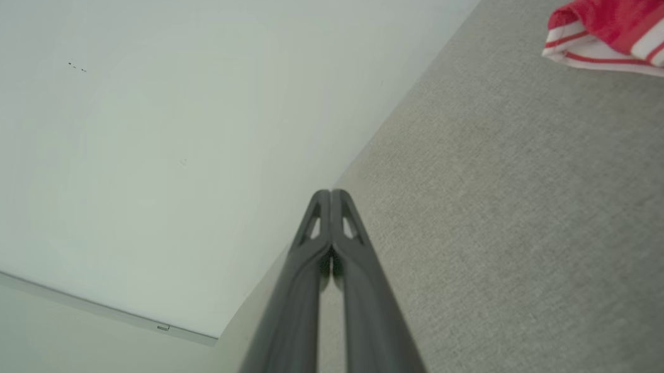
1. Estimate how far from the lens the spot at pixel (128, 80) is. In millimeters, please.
Approximately 603 mm
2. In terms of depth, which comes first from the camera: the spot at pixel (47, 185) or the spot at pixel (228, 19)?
The spot at pixel (228, 19)
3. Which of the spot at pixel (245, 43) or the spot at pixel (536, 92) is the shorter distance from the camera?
The spot at pixel (536, 92)
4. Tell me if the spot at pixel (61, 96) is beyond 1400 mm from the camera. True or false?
False
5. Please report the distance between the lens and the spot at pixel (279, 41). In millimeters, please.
Approximately 569 mm
